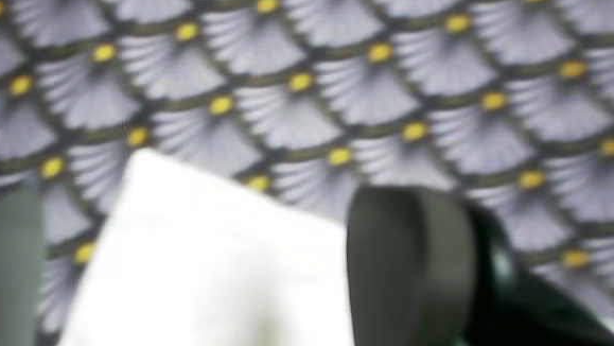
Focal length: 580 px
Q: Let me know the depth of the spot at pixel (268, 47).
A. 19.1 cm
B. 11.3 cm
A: A
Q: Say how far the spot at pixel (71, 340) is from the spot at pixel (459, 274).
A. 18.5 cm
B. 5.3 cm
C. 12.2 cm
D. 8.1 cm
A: C
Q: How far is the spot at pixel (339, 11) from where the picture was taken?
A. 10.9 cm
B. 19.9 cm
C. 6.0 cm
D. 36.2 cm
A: B
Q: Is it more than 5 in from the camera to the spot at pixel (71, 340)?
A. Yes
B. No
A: A
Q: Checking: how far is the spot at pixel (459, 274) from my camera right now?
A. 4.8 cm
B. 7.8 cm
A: B
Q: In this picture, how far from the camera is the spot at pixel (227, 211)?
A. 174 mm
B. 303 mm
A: A
